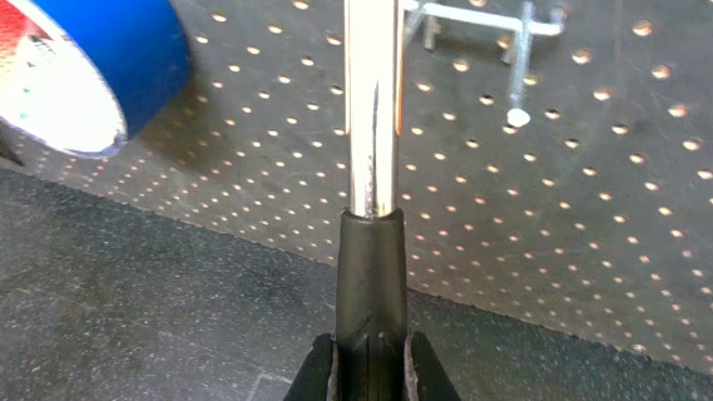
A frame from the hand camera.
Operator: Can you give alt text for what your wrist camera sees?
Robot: A shiny rod with a black lower end stands upright at the gripper, in front of a dark perforated board with a metal hook and a blue roll nearby.
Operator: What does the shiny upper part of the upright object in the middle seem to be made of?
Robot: It seems to be made of polished, chrome-like metal.
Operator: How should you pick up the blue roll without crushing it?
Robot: Grip it gently by its rim, with one finger inside the hollow centre and one outside.
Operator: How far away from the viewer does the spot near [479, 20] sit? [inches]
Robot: approx. 5.6 inches
